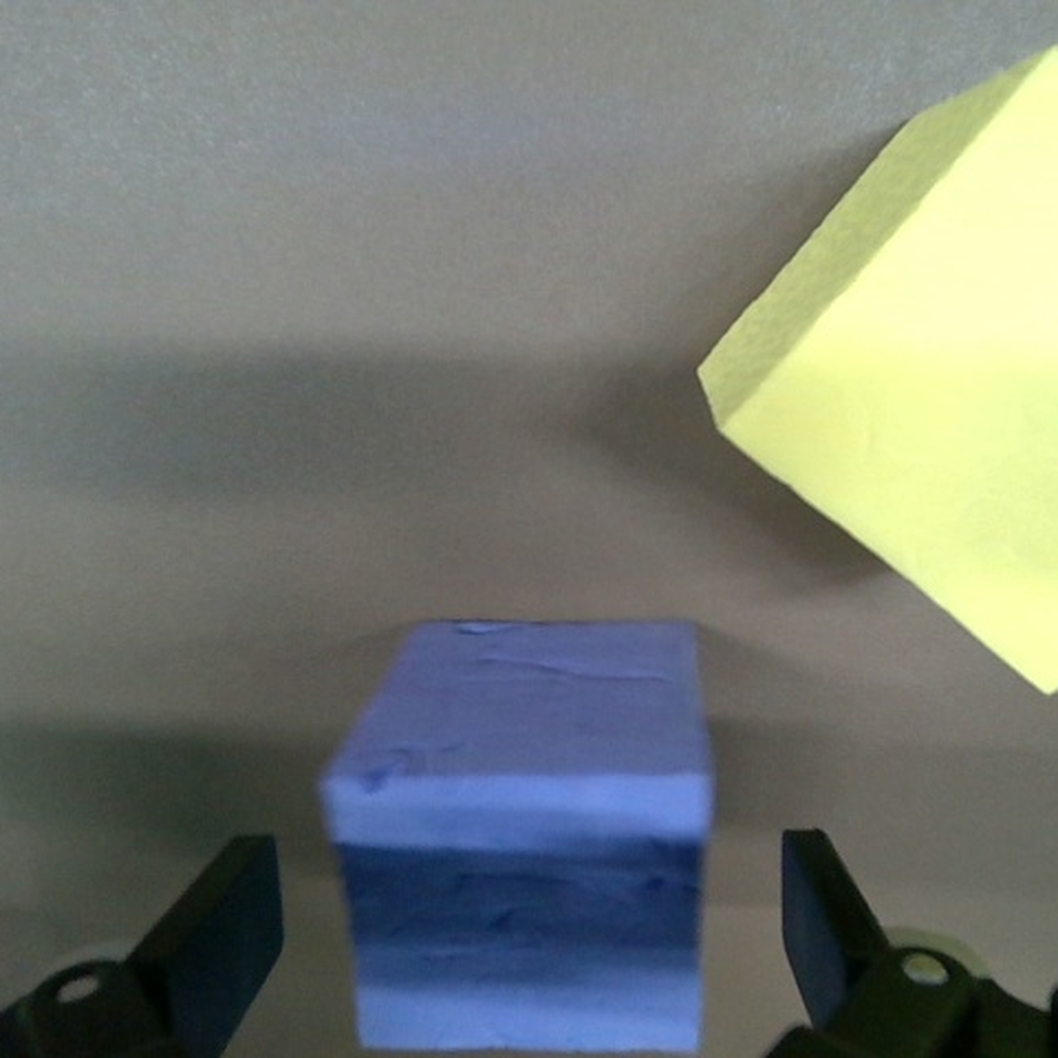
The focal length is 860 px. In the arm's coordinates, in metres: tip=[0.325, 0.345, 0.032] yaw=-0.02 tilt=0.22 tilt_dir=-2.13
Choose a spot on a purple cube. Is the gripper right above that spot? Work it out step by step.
Purple cube: at (521, 862)
Going straight down, the gripper lands at: (533, 843)
Error right in the picture: about 0.004 m
Error up in the picture: about 0.018 m, ignoring height (the point only appears below the landing spot because of the viewpoint)
Picture right, in the arm's axes = (cos(yaw), sin(yaw)) = (cos(-0.02), sin(-0.02)) = (1.000, -0.020)
Picture up, in the arm's axes = (-sin(yaw), cos(yaw)) = (0.020, 1.000)
Move = error right * picture right + error up * picture up = 0.004 * (1.000, -0.020) + 0.018 * (0.020, 1.000) = (0.004, 0.018) m
Goal = tip + move = (0.325, 0.345) + (0.004, 0.018) = (0.329, 0.363) m
Length of the move = sqrt(0.004^2 + 0.018^2) = 0.018 m
Lined up (within 0.02 m)? 0.018 < 0.02, so yes
